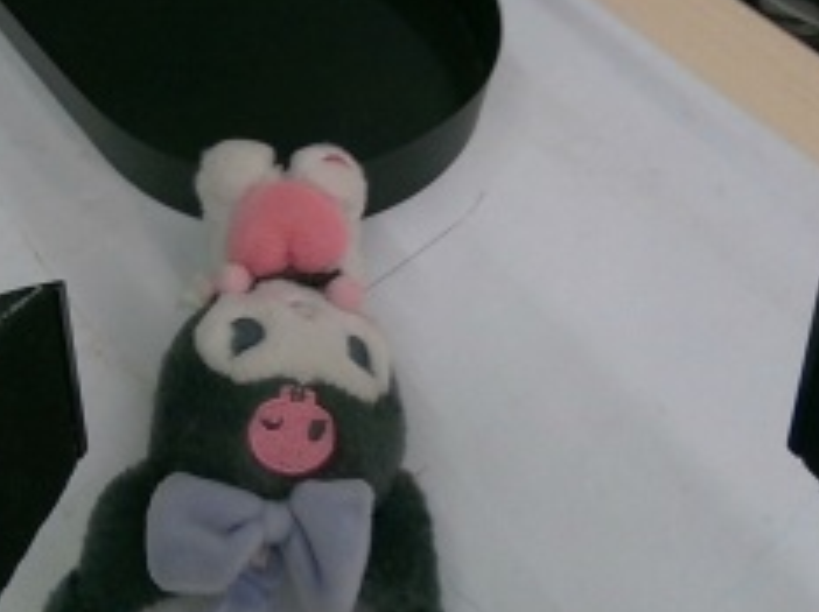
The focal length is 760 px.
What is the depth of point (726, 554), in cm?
20.2
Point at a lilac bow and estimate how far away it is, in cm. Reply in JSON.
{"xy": [215, 526], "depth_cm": 15.5}
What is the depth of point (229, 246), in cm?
19.1
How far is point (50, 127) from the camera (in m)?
0.266
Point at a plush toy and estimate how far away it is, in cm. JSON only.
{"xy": [267, 498], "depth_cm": 16.0}
